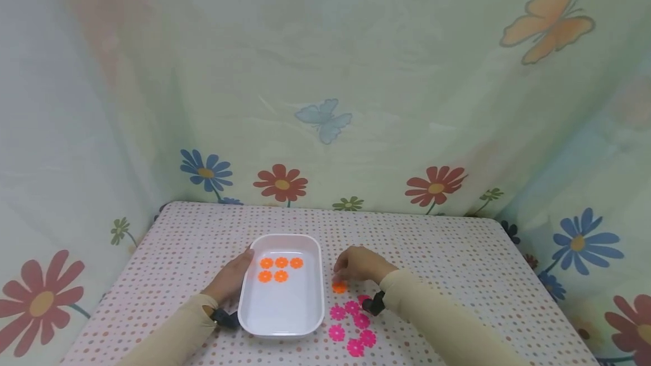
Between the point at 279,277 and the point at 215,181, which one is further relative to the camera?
the point at 215,181

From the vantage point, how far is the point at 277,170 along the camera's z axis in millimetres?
702

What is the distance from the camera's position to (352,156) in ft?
2.216

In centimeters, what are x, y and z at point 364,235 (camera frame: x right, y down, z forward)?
(10.7, 16.4, 74.4)

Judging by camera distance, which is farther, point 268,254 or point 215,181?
point 215,181

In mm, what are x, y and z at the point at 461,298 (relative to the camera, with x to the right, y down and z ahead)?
(309, 292, 618)

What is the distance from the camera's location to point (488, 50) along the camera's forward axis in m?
0.523

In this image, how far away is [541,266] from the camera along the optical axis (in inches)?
28.77

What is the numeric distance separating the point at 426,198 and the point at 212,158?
1.976ft

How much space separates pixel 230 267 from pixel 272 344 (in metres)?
0.185

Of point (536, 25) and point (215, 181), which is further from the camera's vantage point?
point (215, 181)

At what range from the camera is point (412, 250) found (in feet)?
2.354

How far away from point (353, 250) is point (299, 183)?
263 millimetres

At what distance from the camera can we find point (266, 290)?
58.7cm

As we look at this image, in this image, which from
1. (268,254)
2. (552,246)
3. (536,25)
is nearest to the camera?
(536,25)

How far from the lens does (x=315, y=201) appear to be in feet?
2.602

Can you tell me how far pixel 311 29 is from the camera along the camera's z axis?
0.473 metres

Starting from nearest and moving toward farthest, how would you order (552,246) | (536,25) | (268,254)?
(536,25), (268,254), (552,246)

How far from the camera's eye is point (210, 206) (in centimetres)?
79.1

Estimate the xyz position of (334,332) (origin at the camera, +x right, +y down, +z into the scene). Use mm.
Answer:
(17, 334, 530)

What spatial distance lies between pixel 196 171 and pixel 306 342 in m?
0.534

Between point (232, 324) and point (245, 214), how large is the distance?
33.8 centimetres

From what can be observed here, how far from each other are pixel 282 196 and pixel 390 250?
34.2 centimetres
